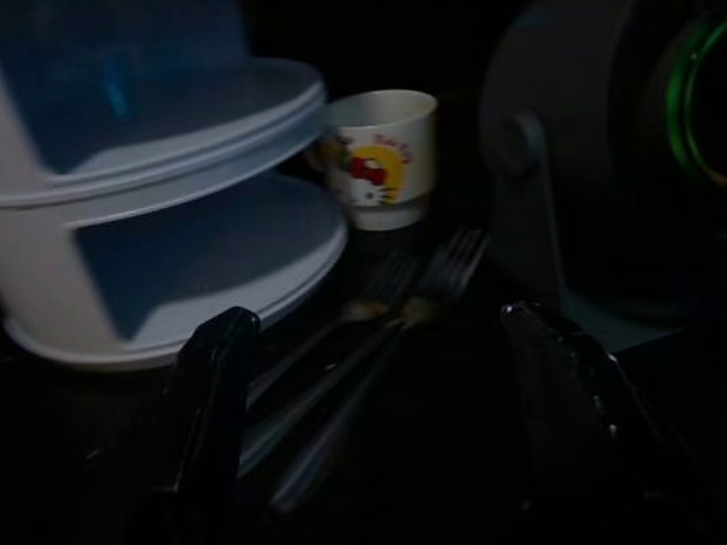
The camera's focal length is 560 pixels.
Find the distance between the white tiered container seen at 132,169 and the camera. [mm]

Somewhere near 250 millimeters.

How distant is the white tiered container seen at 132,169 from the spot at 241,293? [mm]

About 111 millimeters, straight-line.

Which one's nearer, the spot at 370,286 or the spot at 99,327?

The spot at 99,327 is the nearer one.

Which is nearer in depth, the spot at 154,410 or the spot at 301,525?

The spot at 154,410 is nearer the lens.

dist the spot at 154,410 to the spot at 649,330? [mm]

301 millimeters

